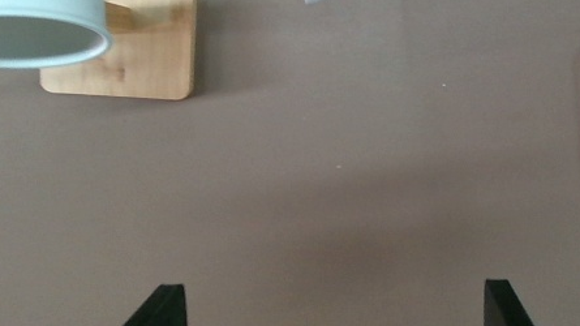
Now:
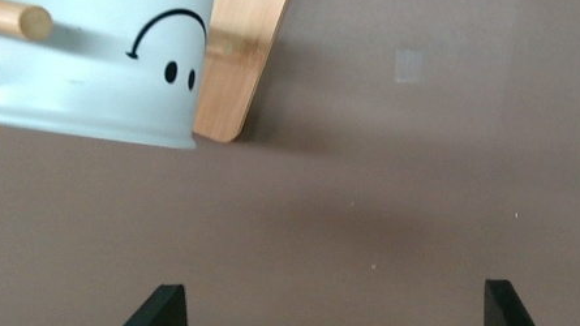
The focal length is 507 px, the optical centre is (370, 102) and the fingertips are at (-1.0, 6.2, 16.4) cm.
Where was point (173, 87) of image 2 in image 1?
out of view
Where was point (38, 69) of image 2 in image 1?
out of view
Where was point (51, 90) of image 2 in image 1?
out of view
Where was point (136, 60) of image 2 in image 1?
out of view
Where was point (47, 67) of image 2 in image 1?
out of view
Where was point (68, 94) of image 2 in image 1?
out of view
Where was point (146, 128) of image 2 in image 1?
[60, 11]
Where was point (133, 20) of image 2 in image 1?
out of view
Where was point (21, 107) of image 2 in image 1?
out of view
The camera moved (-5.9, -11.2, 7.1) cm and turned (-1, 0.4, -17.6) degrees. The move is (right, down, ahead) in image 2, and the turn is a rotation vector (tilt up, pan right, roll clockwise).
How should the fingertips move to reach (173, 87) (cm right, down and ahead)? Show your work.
Same point in image 1: out of view, so can't triangulate
Depth ≈ 20.5 cm
Right of the camera = (x − centre x) × depth / focal length = (173 − 370) × 20.5 / 507 = -8.0 cm
Down from the camera = (y − centre y) × depth / focal length = (87 − 102) × 20.5 / 507 = -0.6 cm
Offset = (right, down, depth) − fingertips = (-8.0, -0.6, 20.5) − (-1.0, 6.2, 16.4) = (-7.0, -6.8, 4.1) cm
Between the fingers? no
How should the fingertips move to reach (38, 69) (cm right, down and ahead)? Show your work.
Same point in image 1: out of view, so can't triangulate
Depth ≈ 17.5 cm
Right of the camera = (x − centre x) × depth / focal length = (38 − 370) × 17.5 / 507 = -11.5 cm
Down from the camera = (y − centre y) × depth / focal length = (69 − 102) × 17.5 / 507 = -1.1 cm
Offset = (right, down, depth) − fingertips = (-11.5, -1.1, 17.5) − (-1.0, 6.2, 16.4) = (-10.5, -7.3, 1.1) cm
Between the fingers? no
